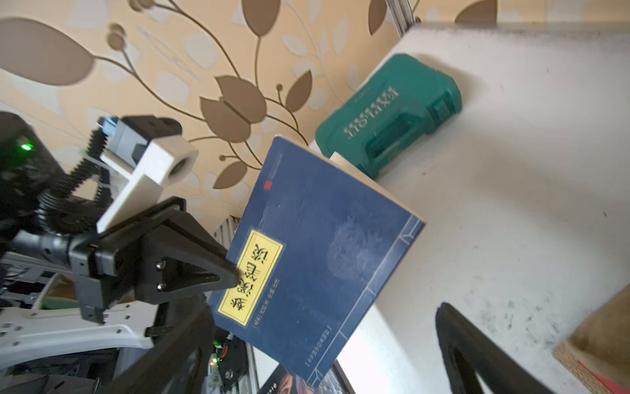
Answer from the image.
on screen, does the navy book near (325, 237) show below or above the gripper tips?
In the photo, the navy book near (325, 237) is above the gripper tips.

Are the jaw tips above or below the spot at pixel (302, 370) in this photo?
In the photo, the jaw tips are above the spot at pixel (302, 370).

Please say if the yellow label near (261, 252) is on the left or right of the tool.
From what I can see, left.

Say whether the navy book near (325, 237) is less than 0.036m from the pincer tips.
no

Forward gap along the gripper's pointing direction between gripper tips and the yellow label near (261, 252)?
Around 8.5cm forward.

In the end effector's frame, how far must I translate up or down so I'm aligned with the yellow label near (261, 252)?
It's 3.9cm down in the gripper's frame.

